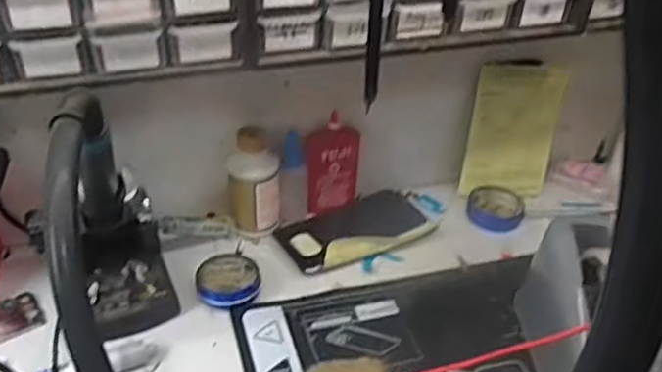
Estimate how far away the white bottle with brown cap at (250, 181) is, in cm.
66.9
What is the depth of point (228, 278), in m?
0.621
